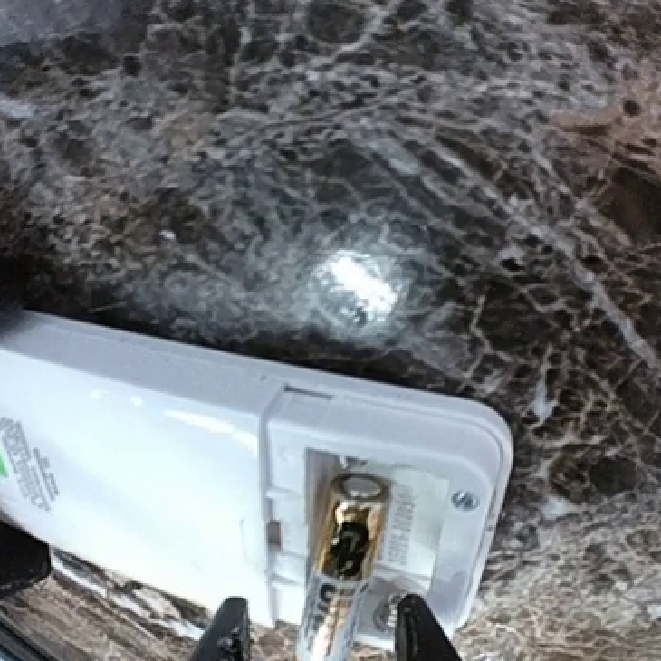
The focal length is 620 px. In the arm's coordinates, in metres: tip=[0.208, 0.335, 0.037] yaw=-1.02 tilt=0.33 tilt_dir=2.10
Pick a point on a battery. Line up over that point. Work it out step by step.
Battery: pixel (350, 524)
Spot straight below the gripper: (329, 605)
Error right in the image ≈ 0.002 m
Error up in the image ≈ 0.016 m
Image right, in the arm's axes = (cos(yaw), sin(yaw)) = (cos(-1.02), sin(-1.02)) = (0.523, -0.852)
Image up, in the arm's axes = (-sin(yaw), cos(yaw)) = (0.852, 0.523)
Move = error right * image right + error up * image up = 0.002 * (0.523, -0.852) + 0.016 * (0.852, 0.523) = (0.015, 0.007) m
Target = tip + move = (0.208, 0.335) + (0.015, 0.007) = (0.223, 0.342) m
Length of the move = sqrt(0.015^2 + 0.007^2) = 0.017 m
Lined up to begin with (within 0.02 m)? 0.017 < 0.02, so yes
